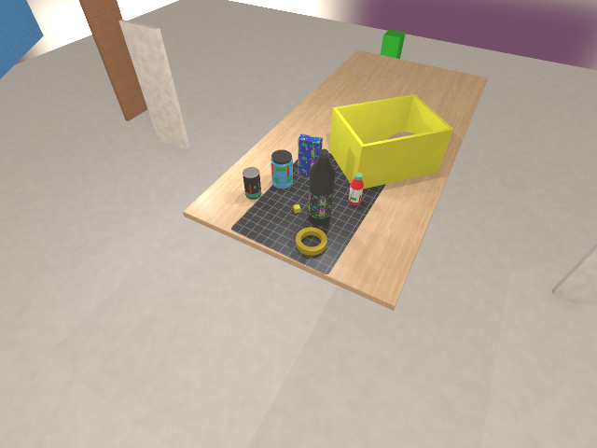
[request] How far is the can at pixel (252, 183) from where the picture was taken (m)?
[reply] 1.40 metres
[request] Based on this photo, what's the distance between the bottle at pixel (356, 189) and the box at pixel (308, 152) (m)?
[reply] 0.26 metres
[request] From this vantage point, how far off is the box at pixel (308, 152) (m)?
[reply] 1.48 metres
